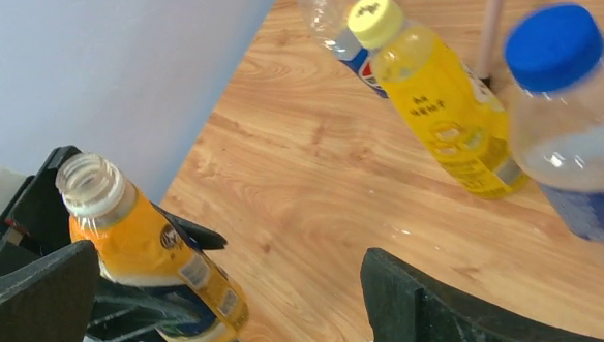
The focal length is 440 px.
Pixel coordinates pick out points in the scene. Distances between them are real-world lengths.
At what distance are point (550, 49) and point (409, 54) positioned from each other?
0.414ft

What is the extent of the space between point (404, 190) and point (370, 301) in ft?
1.166

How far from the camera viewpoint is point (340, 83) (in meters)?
0.636

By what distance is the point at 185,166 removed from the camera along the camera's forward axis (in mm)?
833

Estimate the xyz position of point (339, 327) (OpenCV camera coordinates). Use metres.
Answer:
(0.038, 0.160, 0.454)

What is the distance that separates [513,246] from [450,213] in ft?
0.215

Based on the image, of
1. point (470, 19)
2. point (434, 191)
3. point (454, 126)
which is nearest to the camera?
point (454, 126)

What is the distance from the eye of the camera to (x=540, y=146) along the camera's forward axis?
8.47 inches

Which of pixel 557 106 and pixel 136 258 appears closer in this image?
pixel 557 106

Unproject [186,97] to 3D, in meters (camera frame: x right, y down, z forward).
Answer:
(-0.225, -0.142, 0.850)

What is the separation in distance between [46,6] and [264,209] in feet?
1.576

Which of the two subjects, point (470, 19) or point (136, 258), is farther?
point (470, 19)

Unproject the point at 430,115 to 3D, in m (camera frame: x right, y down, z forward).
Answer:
(0.088, -0.038, 0.324)

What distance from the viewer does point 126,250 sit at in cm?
21.8

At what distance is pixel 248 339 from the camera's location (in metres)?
0.527

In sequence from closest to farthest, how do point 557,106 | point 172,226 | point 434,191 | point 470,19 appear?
point 557,106 → point 172,226 → point 434,191 → point 470,19

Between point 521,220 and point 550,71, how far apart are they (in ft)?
0.802

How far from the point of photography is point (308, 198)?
57.1cm

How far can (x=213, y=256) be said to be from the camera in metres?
0.650

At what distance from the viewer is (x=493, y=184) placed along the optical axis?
39.1 cm

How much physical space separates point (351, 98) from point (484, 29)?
211 millimetres

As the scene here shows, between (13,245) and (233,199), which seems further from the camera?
(233,199)

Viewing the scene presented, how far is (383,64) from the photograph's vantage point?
30.5cm
